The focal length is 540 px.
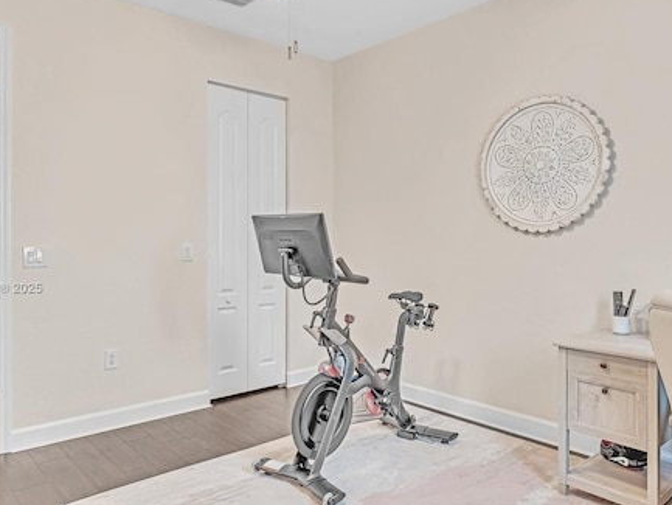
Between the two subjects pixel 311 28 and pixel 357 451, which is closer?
pixel 357 451

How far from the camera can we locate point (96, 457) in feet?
9.88

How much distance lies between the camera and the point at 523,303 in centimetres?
333

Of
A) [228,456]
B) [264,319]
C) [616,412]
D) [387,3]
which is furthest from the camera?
[264,319]

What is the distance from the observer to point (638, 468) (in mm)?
2554

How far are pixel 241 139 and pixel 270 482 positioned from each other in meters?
2.61

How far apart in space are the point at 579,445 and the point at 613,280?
3.25 ft

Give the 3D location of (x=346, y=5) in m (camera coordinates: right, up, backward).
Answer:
(0.07, 1.59, -3.63)

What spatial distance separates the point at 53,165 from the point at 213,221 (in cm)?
114

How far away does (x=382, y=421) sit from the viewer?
3.51m

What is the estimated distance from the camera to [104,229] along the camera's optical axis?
11.4 feet

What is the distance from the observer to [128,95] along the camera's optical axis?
141 inches

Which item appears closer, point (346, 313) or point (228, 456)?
point (228, 456)

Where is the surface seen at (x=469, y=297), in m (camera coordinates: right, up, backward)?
(0.90, -0.31, -3.64)

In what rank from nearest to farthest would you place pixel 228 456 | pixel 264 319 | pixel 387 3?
pixel 228 456 < pixel 387 3 < pixel 264 319

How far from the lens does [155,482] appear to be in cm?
268

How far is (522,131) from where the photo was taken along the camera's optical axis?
331cm

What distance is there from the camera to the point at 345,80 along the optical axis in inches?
183

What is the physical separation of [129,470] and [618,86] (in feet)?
10.9

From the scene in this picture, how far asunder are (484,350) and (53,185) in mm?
2890

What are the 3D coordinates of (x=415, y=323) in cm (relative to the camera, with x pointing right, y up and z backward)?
(47, -43, -320)

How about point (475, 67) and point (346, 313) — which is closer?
point (475, 67)

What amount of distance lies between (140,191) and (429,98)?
2.10 m
